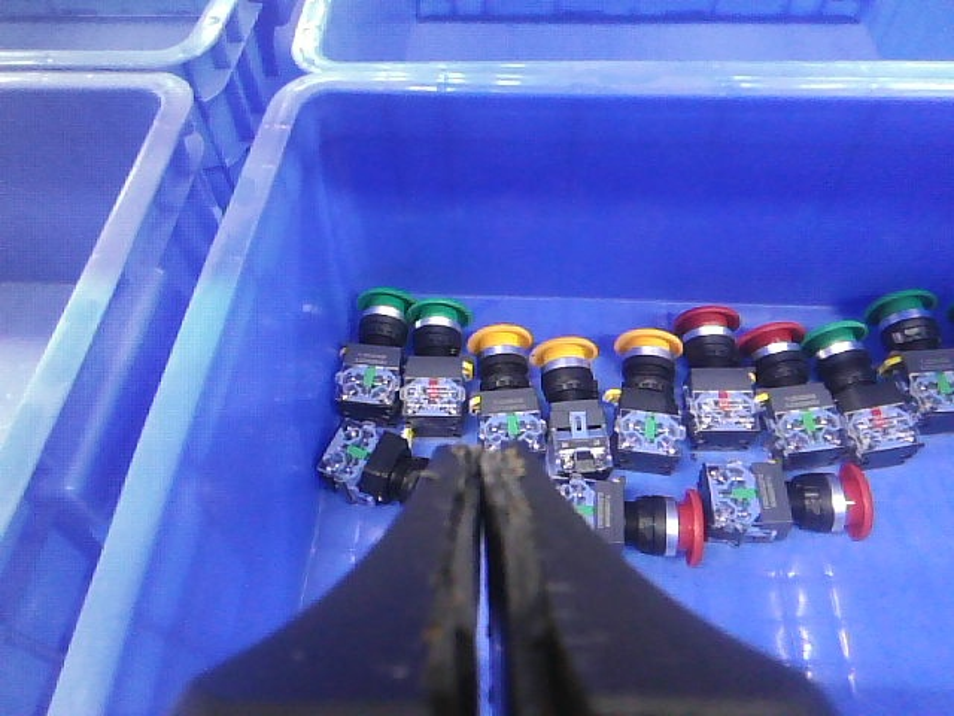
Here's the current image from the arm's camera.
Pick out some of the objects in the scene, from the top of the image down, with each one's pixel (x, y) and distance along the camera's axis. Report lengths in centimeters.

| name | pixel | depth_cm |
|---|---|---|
| blue plastic bin | [225, 51] | 39.4 |
| blue plastic bin | [14, 164] | 39.4 |
| blue plastic bin | [607, 205] | 39.7 |

